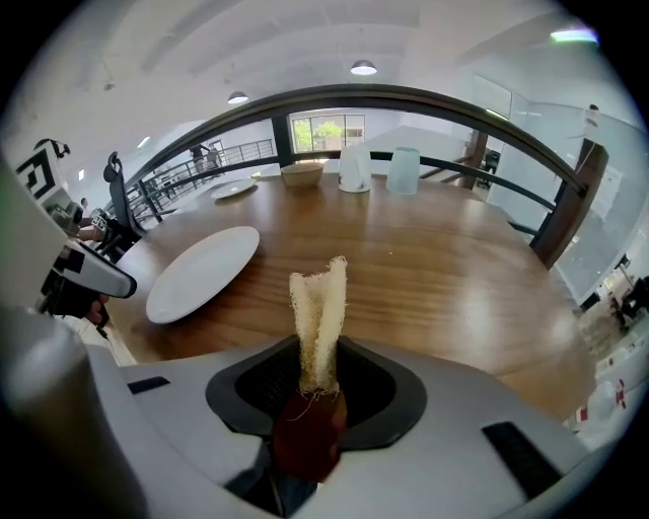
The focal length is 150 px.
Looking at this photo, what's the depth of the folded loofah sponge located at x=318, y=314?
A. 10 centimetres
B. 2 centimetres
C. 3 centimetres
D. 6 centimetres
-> A.
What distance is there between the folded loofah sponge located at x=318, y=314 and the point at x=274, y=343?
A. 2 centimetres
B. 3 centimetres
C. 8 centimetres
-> B.
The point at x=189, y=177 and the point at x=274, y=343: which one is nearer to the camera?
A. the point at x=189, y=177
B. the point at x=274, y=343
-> B.
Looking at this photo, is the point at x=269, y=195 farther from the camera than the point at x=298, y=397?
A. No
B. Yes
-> B.
